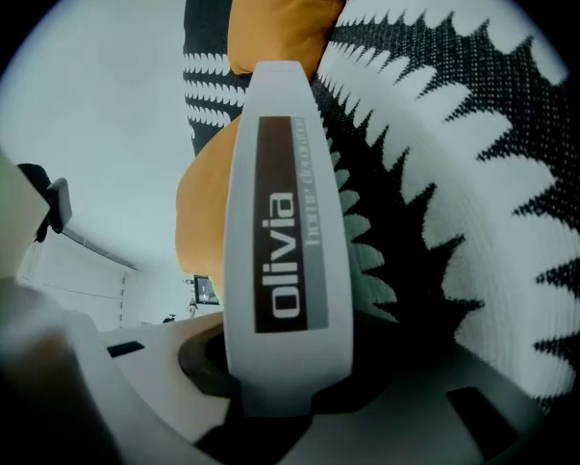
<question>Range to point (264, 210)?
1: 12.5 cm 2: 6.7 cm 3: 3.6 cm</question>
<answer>2</answer>
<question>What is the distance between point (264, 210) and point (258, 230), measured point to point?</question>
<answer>1.0 cm</answer>
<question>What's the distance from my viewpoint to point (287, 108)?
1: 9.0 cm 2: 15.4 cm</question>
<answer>1</answer>
